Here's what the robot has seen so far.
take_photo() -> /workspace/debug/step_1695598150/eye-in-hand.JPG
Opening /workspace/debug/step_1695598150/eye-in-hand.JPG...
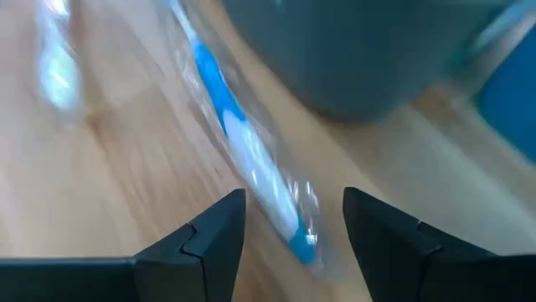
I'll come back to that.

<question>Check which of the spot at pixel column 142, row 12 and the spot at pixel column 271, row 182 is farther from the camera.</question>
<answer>The spot at pixel column 142, row 12.</answer>
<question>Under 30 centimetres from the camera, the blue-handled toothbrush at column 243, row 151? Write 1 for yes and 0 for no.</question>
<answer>1</answer>
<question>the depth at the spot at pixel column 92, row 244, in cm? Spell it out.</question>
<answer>Eleven centimetres.</answer>
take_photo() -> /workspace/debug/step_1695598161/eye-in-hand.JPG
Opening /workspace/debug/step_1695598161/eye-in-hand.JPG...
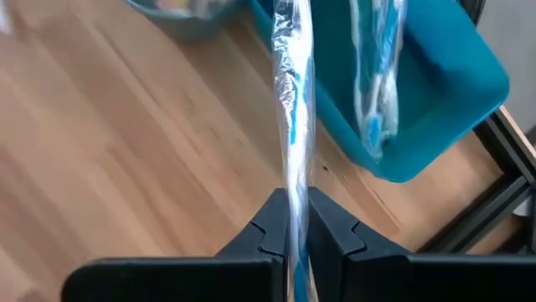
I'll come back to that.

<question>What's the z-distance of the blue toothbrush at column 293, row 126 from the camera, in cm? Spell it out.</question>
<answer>Ten centimetres.</answer>
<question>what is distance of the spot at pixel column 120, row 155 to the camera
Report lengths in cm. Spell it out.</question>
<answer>Twenty-four centimetres.</answer>
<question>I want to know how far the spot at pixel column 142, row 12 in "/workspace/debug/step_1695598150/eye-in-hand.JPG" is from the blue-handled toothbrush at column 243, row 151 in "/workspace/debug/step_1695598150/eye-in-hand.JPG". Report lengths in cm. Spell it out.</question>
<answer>Twelve centimetres.</answer>
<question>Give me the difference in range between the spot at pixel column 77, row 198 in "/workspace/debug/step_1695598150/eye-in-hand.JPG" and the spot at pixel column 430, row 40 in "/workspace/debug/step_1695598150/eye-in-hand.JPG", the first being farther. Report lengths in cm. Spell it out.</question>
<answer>Four centimetres.</answer>
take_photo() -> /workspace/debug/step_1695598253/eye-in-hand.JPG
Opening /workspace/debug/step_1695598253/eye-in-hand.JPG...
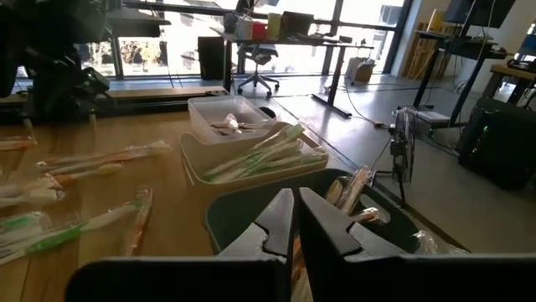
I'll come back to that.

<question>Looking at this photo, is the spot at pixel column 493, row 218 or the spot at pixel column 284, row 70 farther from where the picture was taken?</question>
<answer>The spot at pixel column 284, row 70.</answer>
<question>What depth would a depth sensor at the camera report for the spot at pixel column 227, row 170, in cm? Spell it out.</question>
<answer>Forty-two centimetres.</answer>
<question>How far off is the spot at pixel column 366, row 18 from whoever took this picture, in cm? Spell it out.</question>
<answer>Four hundred thirty-nine centimetres.</answer>
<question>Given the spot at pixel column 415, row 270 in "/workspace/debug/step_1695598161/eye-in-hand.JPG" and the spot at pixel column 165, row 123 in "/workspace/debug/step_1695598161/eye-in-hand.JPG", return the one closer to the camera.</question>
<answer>The spot at pixel column 415, row 270 in "/workspace/debug/step_1695598161/eye-in-hand.JPG".</answer>
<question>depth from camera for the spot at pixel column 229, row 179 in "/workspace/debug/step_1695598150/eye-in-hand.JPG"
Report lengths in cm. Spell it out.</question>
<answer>Twelve centimetres.</answer>
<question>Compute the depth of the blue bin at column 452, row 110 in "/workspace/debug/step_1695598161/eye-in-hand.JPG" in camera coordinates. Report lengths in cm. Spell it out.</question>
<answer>Twenty-four centimetres.</answer>
